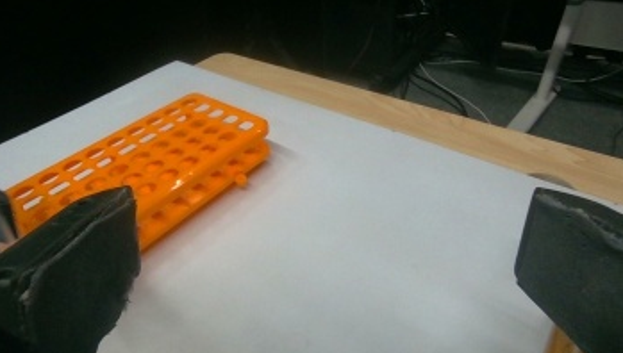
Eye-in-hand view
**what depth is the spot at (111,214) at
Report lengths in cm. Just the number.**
7.3

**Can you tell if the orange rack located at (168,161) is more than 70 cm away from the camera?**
no

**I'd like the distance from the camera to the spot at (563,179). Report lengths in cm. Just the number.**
38.4

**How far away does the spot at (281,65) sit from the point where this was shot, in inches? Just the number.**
65.0

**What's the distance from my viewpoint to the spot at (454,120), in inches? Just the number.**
18.6

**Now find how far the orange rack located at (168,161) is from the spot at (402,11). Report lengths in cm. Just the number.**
162.9

